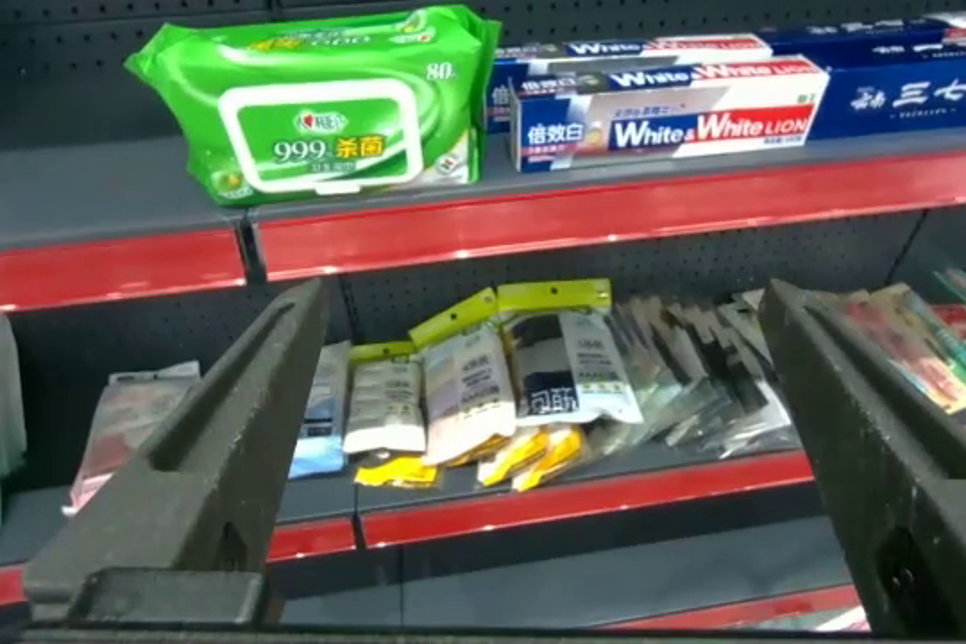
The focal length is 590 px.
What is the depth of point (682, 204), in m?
0.427
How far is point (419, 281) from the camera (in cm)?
82.5
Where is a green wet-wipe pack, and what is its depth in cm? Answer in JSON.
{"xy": [321, 99], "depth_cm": 35.0}
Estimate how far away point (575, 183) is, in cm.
41.6
